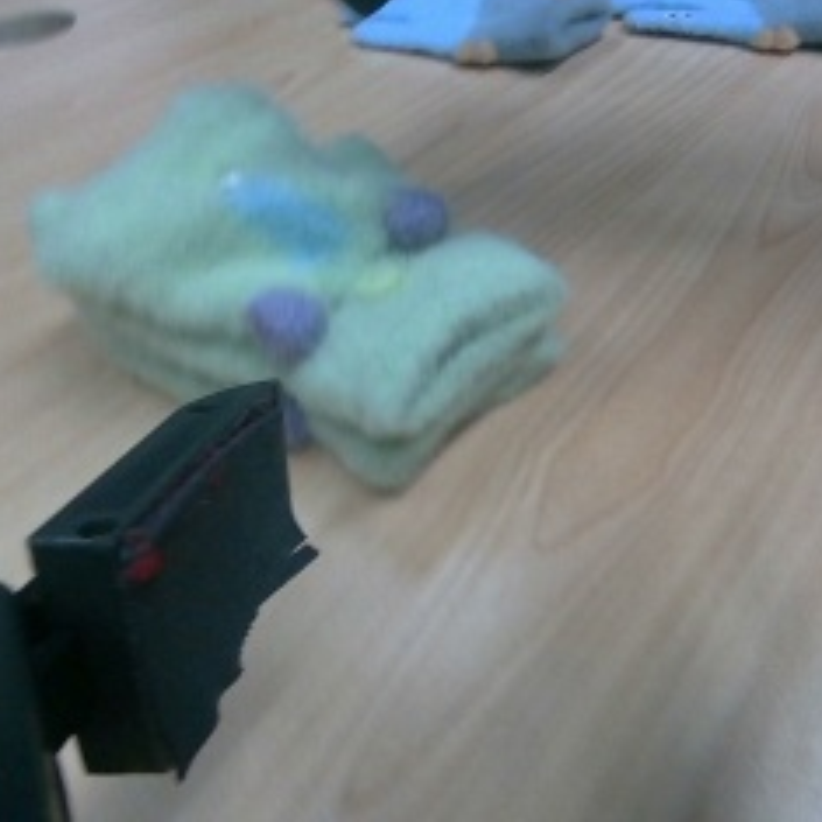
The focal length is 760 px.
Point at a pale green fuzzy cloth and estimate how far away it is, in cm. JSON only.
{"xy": [155, 253], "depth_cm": 16.3}
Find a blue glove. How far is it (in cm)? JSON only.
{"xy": [480, 26], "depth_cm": 33.4}
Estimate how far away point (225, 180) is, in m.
0.17
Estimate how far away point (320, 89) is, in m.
0.32
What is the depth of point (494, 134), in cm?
28.5
